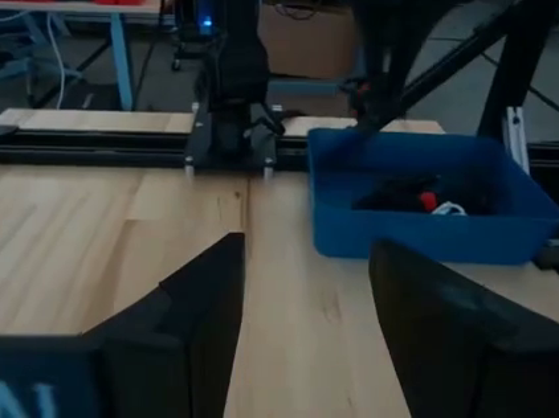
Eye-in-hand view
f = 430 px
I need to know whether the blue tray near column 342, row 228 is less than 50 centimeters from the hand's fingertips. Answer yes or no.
yes

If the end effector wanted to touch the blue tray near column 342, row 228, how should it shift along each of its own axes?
right 5.6 centimeters / down 13.6 centimeters / forward 29.8 centimeters

